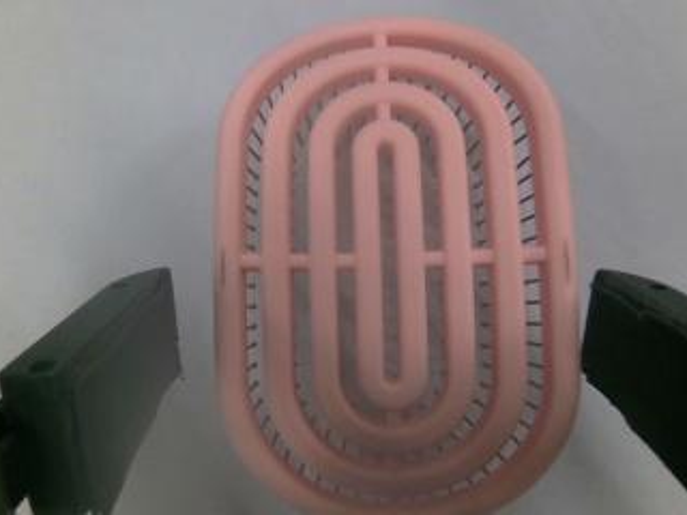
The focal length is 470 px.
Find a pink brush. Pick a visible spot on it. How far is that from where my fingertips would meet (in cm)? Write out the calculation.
Where the fingertips would meet: at (373, 284), depth ~ 11.2 cm
Pink brush: at (398, 363), depth ~ 9.9 cm
Forward = object depth - fingertip depth = 9.9 - 11.2 = -1.3 cm
Right of the fingertips ~ 0.4 cm
Down from the fingertips ~ 1.6 cm
Total distance = sqrt(forward**2 + right**2 + down**2) = sqrt((-1.3)**2 + 0.4**2 + 1.6**2) = 2.1 cm
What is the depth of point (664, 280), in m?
0.12
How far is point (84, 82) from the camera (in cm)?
13.8
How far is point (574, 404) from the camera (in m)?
0.09
